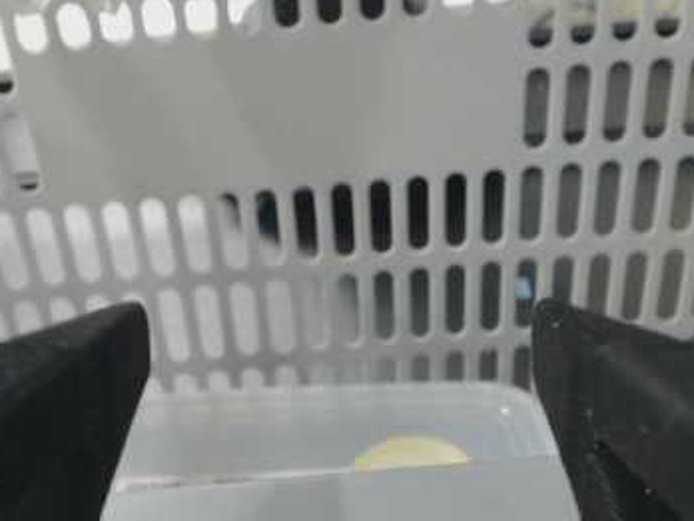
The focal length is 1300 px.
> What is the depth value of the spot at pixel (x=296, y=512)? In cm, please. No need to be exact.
Somewhere near 21 cm.
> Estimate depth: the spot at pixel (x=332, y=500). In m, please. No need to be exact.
Its depth is about 0.22 m.
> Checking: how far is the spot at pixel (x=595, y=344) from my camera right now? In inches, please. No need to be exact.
That's 5 in.
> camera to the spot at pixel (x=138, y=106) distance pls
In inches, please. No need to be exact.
The spot at pixel (x=138, y=106) sits about 18 in away.
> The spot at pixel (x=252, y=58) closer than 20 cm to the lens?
Nope.
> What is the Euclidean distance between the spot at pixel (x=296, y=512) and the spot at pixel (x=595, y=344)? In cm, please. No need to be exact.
Roughly 10 cm.
